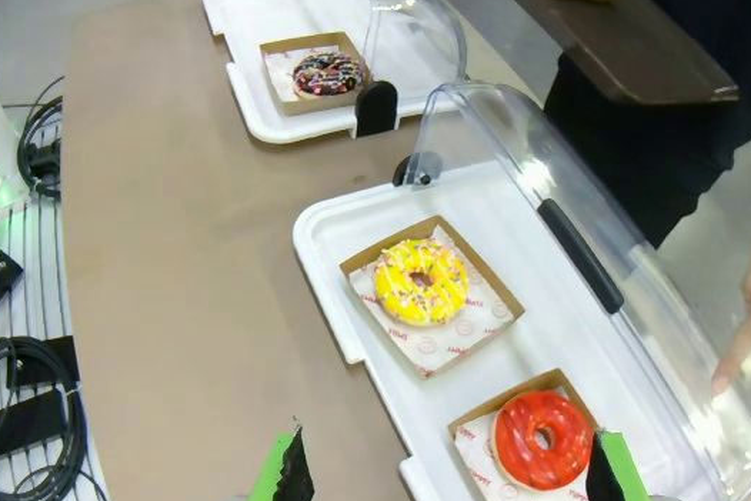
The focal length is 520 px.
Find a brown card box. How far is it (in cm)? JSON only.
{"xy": [548, 381], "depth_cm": 48.3}
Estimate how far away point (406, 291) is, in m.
0.492
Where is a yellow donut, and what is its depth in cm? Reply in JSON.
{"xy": [419, 274], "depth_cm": 50.9}
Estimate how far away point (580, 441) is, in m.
0.444
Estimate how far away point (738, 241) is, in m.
2.039
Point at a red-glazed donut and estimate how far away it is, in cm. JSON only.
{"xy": [533, 421], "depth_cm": 44.6}
